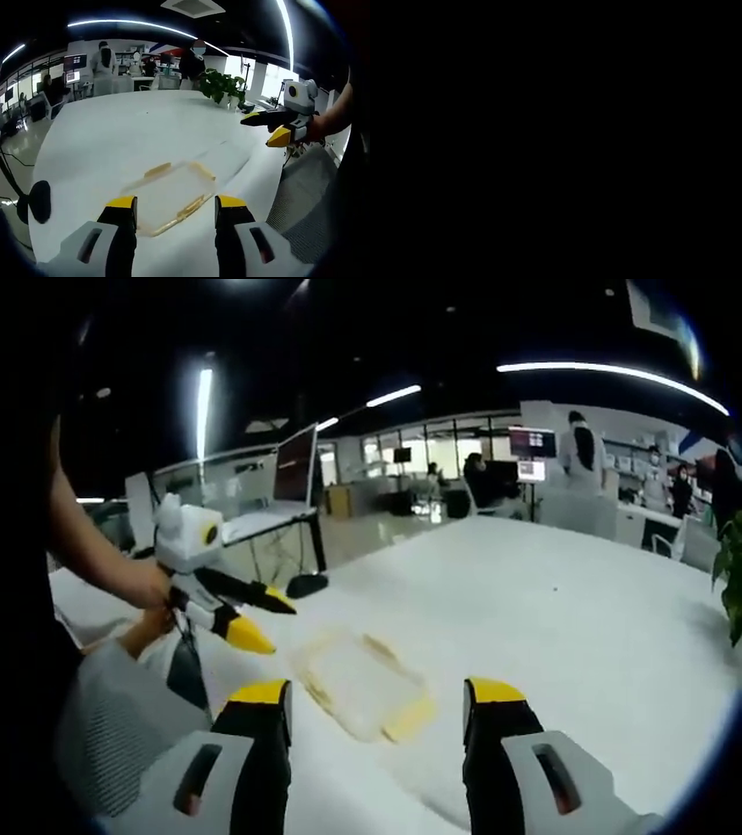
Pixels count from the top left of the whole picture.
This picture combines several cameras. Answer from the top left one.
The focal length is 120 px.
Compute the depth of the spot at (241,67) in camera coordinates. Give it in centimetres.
178.1 cm.
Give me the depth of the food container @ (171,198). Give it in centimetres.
20.6 cm.
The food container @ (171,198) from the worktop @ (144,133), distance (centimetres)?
25.1 cm.
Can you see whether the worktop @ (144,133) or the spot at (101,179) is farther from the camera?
The worktop @ (144,133).
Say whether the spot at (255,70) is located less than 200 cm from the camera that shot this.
Nope.
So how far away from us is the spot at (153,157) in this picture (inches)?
11.8 in.
